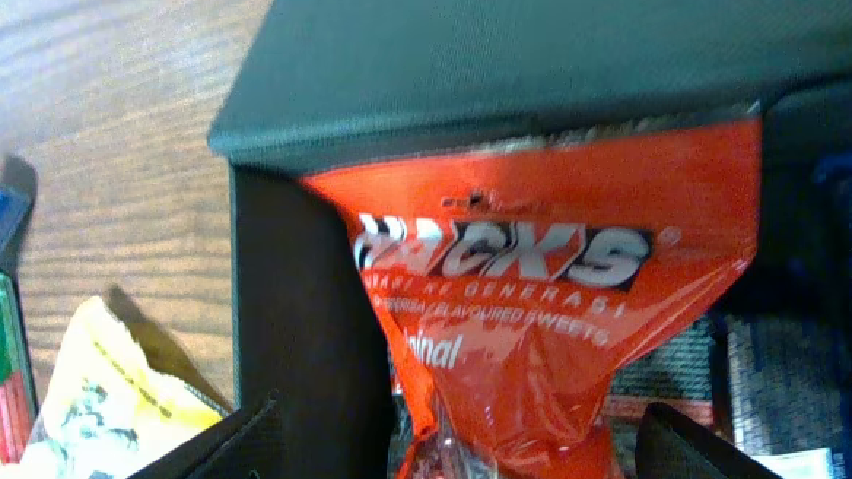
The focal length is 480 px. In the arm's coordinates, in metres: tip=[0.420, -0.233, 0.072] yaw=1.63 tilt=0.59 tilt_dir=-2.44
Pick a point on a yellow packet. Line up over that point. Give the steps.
Yellow packet: pixel (88, 390)
Going straight down, the gripper lands at: (486, 397)
Error right in the image ≈ -0.220 m
Error up in the image ≈ -0.032 m
Image right, in the arm's axes = (cos(yaw), sin(yaw)) = (cos(1.63), sin(1.63)) = (-0.059, 0.998)
Image up, in the arm's axes = (-sin(yaw), cos(yaw)) = (-0.998, -0.059)
Move = error right × image right + error up × image up = -0.220 × (-0.059, 0.998) + (-0.032) × (-0.998, -0.059) = (0.045, -0.218) m
Goal = tip + move = (0.420, -0.233) + (0.045, -0.218) = (0.465, -0.451) m
Length of the move = √(0.045² + (-0.218)²) = 0.223 m
Lined up before moving (within 0.02 m)? 0.223 ≥ 0.02, so no
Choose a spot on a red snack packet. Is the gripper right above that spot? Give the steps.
Red snack packet: pixel (555, 288)
Going straight down, the gripper lands at: (486, 397)
Error right in the image ≈ 0.016 m
Error up in the image ≈ 0.027 m
Image right, in the arm's axes = (cos(yaw), sin(yaw)) = (cos(1.63), sin(1.63)) = (-0.059, 0.998)
Image up, in the arm's axes = (-sin(yaw), cos(yaw)) = (-0.998, -0.059)
Move = error right × image right + error up × image up = 0.016 × (-0.059, 0.998) + 0.027 × (-0.998, -0.059) = (-0.028, 0.014) m
Goal = tip + move = (0.420, -0.233) + (-0.028, 0.014) = (0.392, -0.219) m
Length of the move = √((-0.028)² + 0.014²) = 0.031 m
Lined up (within 0.02 m)? 0.031 ≥ 0.02, so no
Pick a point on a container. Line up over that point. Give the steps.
Container: pixel (292, 273)
Going straight down, the gripper lands at: (486, 397)
Error right in the image ≈ -0.059 m
Error up in the image ≈ 0.030 m
Image right, in the arm's axes = (cos(yaw), sin(yaw)) = (cos(1.63), sin(1.63)) = (-0.059, 0.998)
Image up, in the arm's axes = (-sin(yaw), cos(yaw)) = (-0.998, -0.059)
Move = error right × image right + error up × image up = -0.059 × (-0.059, 0.998) + 0.030 × (-0.998, -0.059) = (-0.026, -0.061) m
Goal = tip + move = (0.420, -0.233) + (-0.026, -0.061) = (0.394, -0.294) m
Length of the move = √((-0.026)² + (-0.061)²) = 0.066 m
Lined up before moving (within 0.02 m)? 0.066 ≥ 0.02, so no
